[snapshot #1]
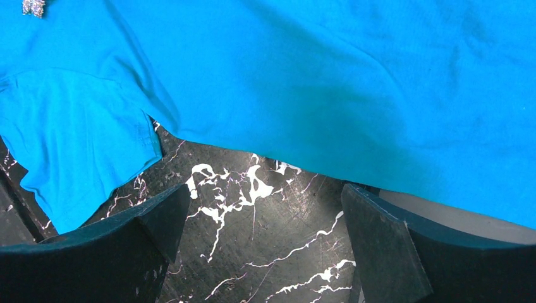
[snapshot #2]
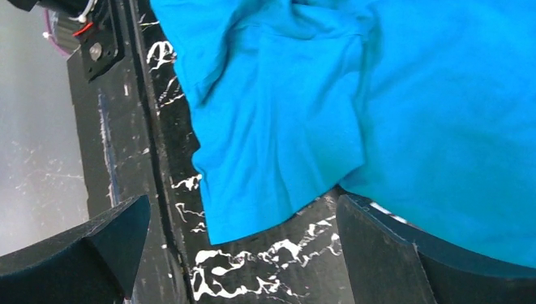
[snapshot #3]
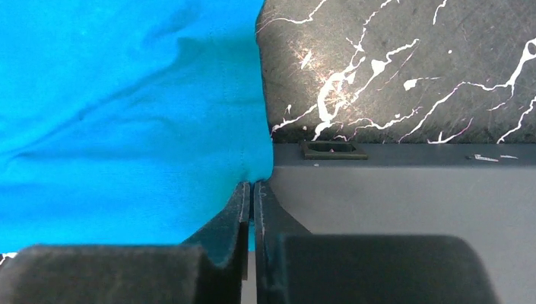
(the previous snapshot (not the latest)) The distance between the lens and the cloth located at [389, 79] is 8.4 in.
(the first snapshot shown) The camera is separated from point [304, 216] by 8.7 in.
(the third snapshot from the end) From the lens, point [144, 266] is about 3.8 in away.
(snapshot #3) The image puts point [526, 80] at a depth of 7.2 in.
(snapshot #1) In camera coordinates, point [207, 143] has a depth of 9.1 in.
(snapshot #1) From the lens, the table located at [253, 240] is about 9.2 in away.
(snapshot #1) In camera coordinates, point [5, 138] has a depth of 11.6 in.
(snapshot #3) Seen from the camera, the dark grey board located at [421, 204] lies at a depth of 6.2 in.
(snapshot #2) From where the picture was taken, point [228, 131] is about 11.0 in away.
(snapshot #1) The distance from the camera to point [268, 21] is 8.1 in.
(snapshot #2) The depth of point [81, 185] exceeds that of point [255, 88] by 5.4 in.
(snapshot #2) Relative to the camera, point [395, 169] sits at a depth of 8.3 in.
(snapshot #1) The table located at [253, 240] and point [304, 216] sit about 2.0 in from each other.
